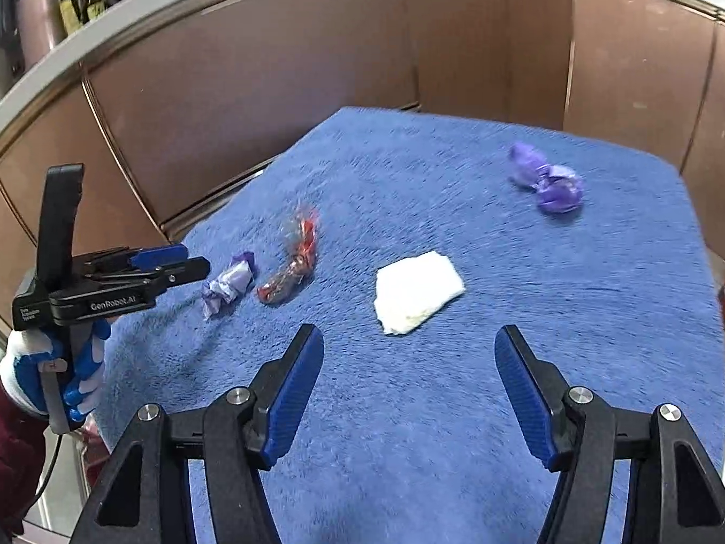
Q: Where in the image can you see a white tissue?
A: 417,292
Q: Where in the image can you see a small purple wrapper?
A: 227,283
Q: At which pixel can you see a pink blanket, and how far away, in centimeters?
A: No pink blanket in this image
